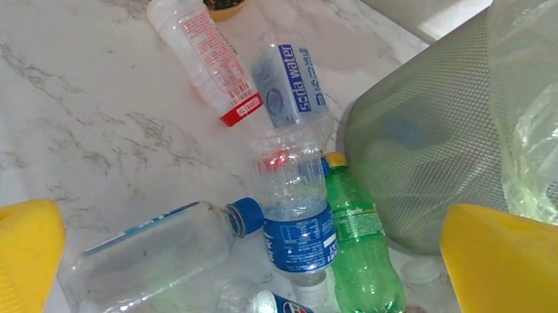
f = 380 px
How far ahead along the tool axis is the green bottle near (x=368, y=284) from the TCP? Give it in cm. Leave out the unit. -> 14.9
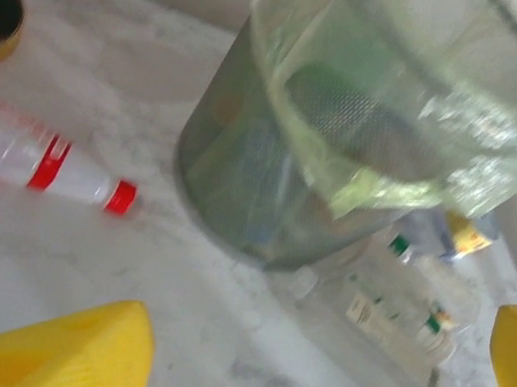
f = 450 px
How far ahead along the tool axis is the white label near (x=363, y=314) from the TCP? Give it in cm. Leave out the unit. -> 25.0
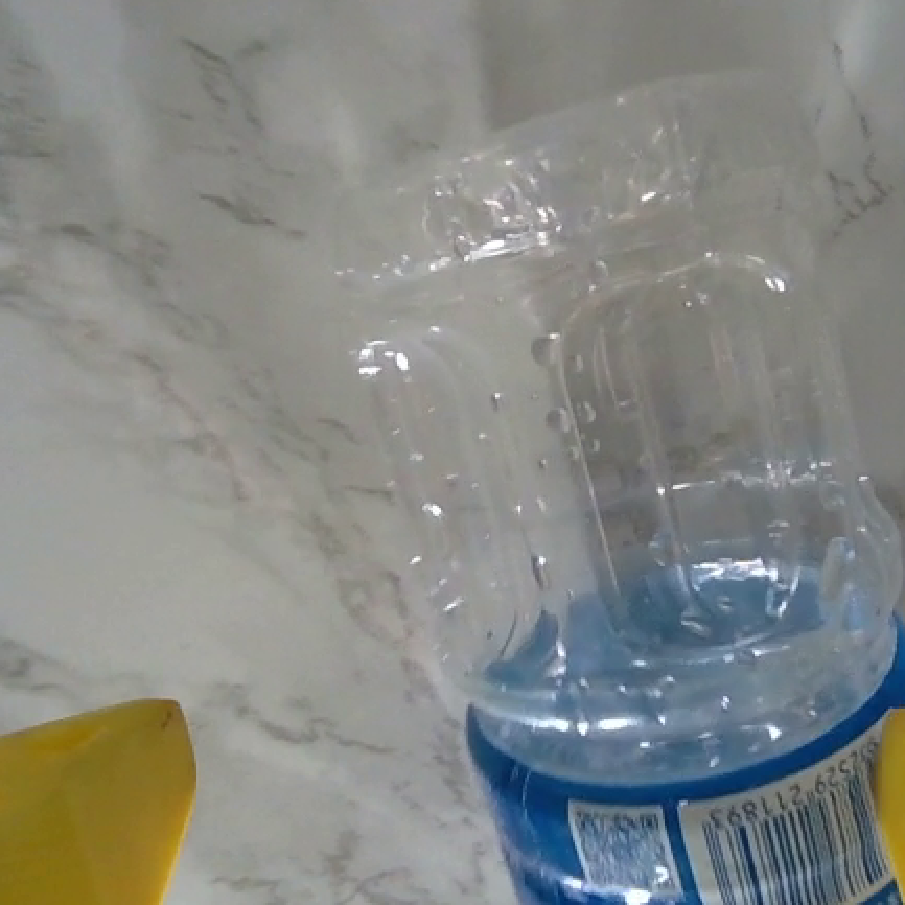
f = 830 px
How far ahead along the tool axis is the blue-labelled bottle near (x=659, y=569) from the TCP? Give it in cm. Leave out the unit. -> 4.8
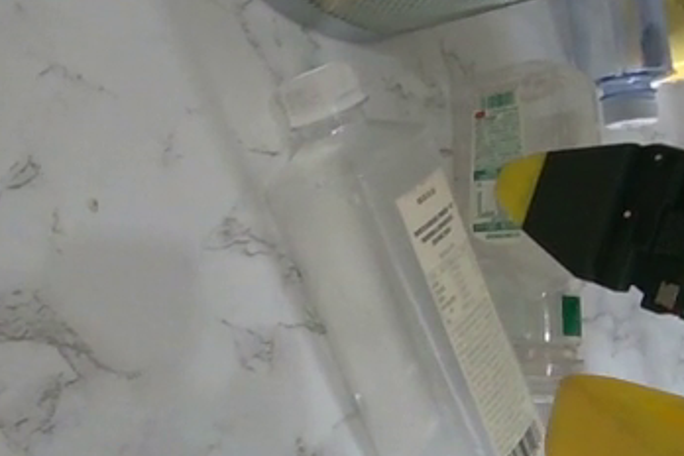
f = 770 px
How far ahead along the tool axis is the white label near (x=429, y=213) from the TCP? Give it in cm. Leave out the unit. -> 17.6
